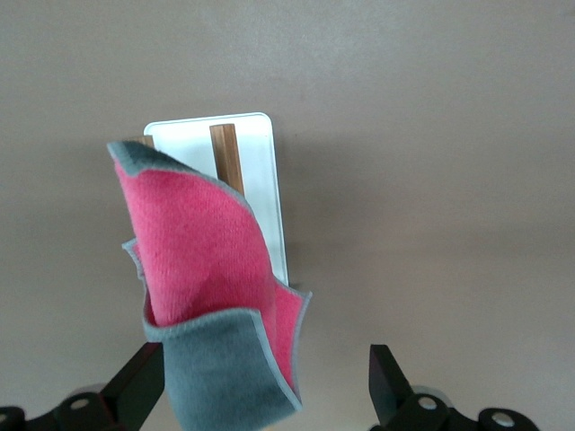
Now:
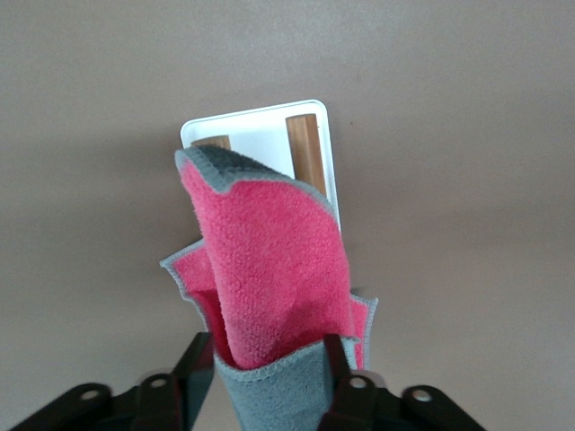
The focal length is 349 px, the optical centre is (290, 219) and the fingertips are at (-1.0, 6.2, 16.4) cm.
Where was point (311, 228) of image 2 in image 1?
[226, 216]
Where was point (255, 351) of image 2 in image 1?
[169, 312]
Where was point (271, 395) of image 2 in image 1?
[181, 351]
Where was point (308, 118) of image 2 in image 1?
[225, 127]
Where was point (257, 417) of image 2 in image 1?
[170, 369]
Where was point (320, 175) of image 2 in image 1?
[236, 174]
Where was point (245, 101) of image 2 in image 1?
[203, 109]
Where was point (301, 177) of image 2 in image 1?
[220, 174]
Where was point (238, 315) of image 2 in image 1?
[154, 280]
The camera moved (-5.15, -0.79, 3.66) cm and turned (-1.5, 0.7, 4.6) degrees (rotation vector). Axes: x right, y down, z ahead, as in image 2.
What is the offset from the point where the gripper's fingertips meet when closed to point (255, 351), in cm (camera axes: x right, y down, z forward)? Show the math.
In image 1: (169, 312)
Lens distortion: small
Corrected for the turn = (169, 312) rotated by (1.5, -0.7, -4.6) degrees = (173, 312)
Parallax in x = 173 - 255 = -82 px
Pixels from centre = 173 - 290 = -117 px
Depth = (focal length * move right - pixels from centre * move ahead) / parallax = (349 * (-5.15) - (-117) * 3.66) / (-82) = (-1797.35 - (-428.22)) / (-82) = -1369.13 / (-82) = 16.7 cm
Right of the camera = (x - centre x) * depth / focal length = (255 - 290) * 16.7 / 349 = -1.7 cm
Down from the camera = (y - centre y) * depth / focal length = (351 - 219) * 16.7 / 349 = 6.3 cm
Offset = (right, down, depth) - fingertips = (-1.7, 6.3, 16.7) - (-1.0, 6.2, 16.4) = (-0.7, 0.1, 0.3) cm
Between the fingers? yes
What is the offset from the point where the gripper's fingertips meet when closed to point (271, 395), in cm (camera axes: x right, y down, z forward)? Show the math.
In image 1: (181, 351)
Lens distortion: small
Corrected for the turn = (181, 351) rotated by (1.5, -0.7, -4.6) degrees = (188, 350)
Parallax in x = 188 - 271 = -83 px
Pixels from centre = 188 - 290 = -102 px
Depth = (focal length * move right - pixels from centre * move ahead) / parallax = (349 * (-5.15) - (-102) * 3.66) / (-83) = (-1797.35 - (-373.32)) / (-83) = -1424.03 / (-83) = 17.2 cm
Right of the camera = (x - centre x) * depth / focal length = (271 - 290) * 17.2 / 349 = -0.9 cm
Down from the camera = (y - centre y) * depth / focal length = (395 - 219) * 17.2 / 349 = 8.7 cm
Offset = (right, down, depth) - fingertips = (-0.9, 8.7, 17.2) - (-1.0, 6.2, 16.4) = (0.1, 2.5, 0.8) cm
Between the fingers? no
